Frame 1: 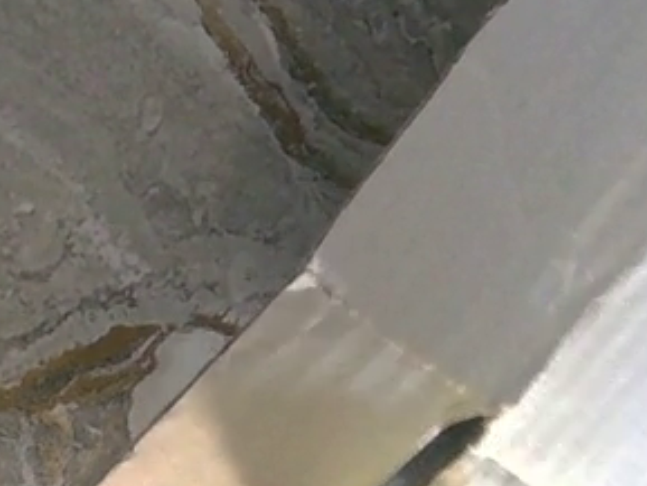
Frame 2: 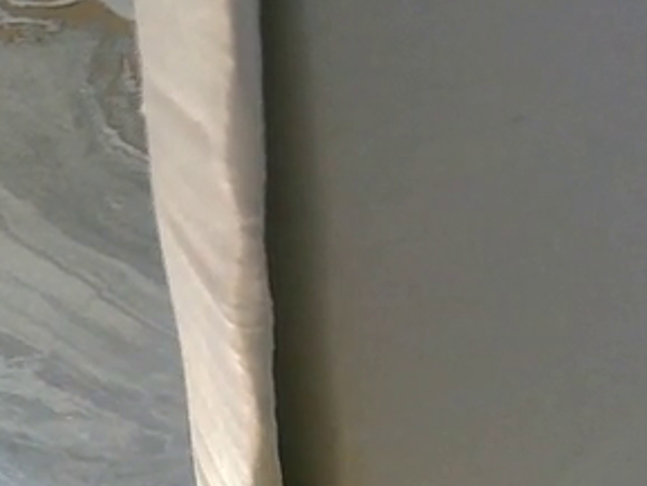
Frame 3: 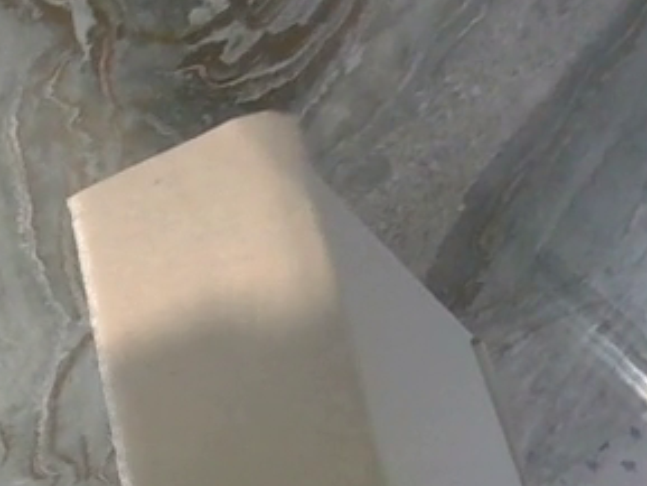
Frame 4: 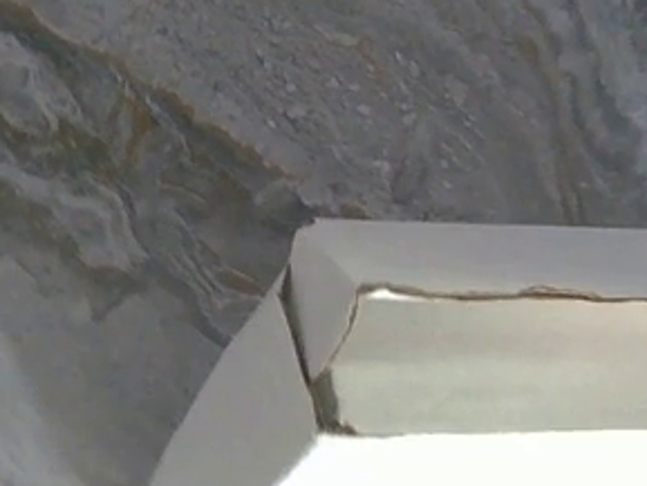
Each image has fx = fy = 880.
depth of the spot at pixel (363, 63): 28.0 cm.
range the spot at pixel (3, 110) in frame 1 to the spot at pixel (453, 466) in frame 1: 6.6 cm.
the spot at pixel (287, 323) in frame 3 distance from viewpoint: 9.3 cm.
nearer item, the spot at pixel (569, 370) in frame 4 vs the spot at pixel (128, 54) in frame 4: The spot at pixel (569, 370) in frame 4.
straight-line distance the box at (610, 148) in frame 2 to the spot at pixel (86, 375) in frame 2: 9.2 cm.
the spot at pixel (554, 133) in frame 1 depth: 10.0 cm.
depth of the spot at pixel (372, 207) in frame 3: 22.7 cm.
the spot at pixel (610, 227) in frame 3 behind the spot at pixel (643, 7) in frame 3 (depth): 10.7 cm.
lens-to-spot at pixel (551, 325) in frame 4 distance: 13.6 cm.
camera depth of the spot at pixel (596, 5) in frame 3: 22.8 cm.
